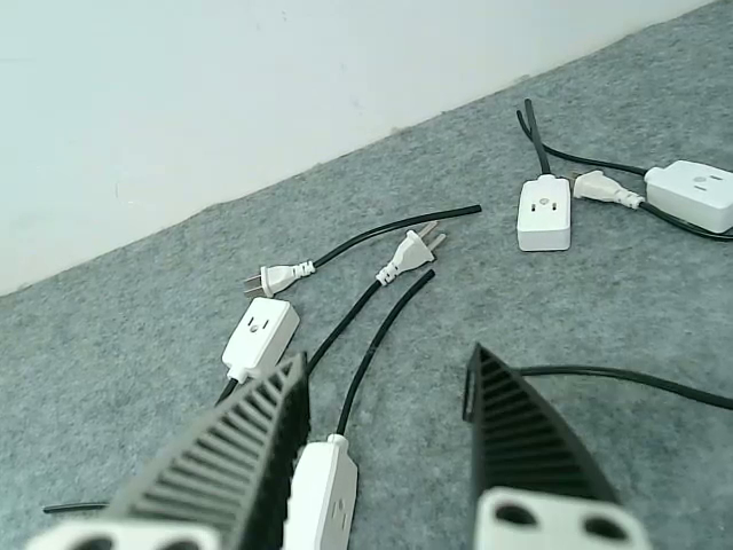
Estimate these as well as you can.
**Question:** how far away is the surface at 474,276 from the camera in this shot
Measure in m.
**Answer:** The distance between the lens and the surface at 474,276 is 0.323 m.

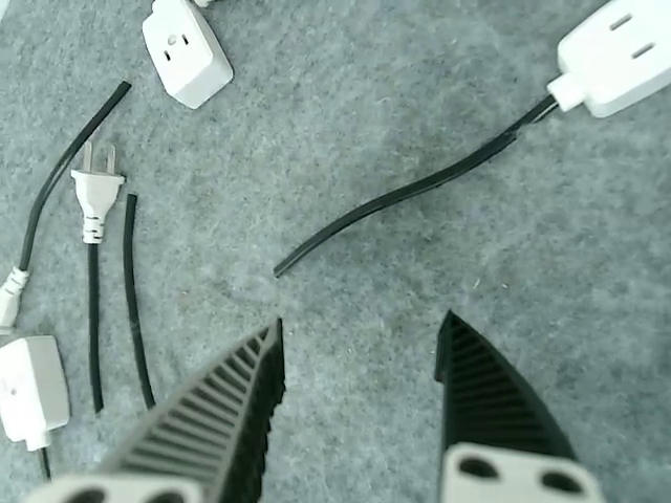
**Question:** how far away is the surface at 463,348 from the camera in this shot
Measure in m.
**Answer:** The distance between the lens and the surface at 463,348 is 0.108 m.

